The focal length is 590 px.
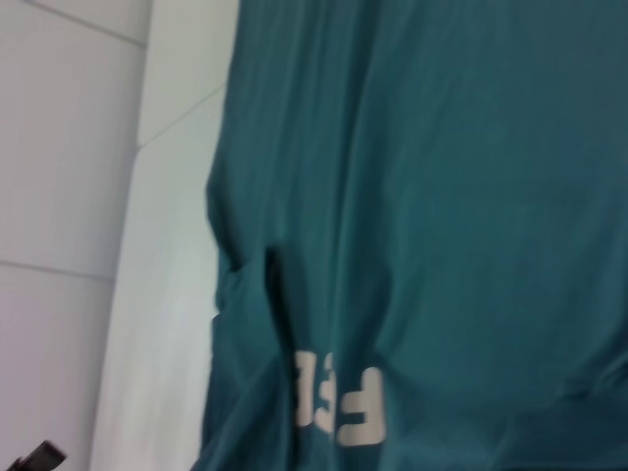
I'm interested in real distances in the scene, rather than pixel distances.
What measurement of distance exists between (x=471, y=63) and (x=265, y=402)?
0.937 feet

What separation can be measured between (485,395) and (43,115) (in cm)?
82.9

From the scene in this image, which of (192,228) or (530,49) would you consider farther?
(192,228)

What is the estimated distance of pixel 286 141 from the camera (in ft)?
1.728

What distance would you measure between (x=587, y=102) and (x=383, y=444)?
0.717 feet

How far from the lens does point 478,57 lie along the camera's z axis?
14.16 inches

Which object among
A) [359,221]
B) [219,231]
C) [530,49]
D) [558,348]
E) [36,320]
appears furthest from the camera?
[36,320]

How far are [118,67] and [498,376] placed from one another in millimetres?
868

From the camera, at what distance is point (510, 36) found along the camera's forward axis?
1.122 feet

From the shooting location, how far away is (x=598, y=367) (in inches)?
10.12

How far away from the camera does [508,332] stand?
29.8cm

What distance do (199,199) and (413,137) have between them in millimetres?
371

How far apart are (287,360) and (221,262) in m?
0.162

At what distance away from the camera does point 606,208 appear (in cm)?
26.8

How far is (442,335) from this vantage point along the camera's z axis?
0.338 meters

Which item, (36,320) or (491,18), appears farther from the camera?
(36,320)

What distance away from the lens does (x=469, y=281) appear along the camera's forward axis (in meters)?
0.329

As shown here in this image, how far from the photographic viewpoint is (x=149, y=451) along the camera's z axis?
67.9 cm

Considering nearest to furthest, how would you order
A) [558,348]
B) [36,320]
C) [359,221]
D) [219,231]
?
[558,348], [359,221], [219,231], [36,320]

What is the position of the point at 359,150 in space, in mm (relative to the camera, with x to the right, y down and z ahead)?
(28, -61, 416)

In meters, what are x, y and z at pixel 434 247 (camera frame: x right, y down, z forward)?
(0.068, 0.006, 0.355)

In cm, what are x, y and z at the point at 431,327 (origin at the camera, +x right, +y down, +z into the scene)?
(6.5, 5.2, 34.7)

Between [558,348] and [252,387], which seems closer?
[558,348]
